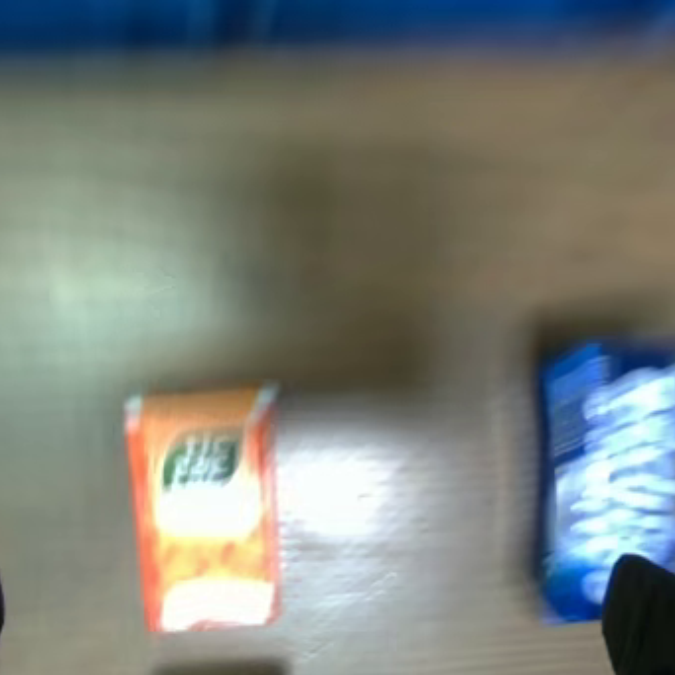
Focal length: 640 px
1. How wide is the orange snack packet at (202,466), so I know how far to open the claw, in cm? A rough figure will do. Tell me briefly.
Approximately 4 cm.
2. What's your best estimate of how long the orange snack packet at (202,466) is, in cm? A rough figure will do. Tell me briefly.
around 7 cm
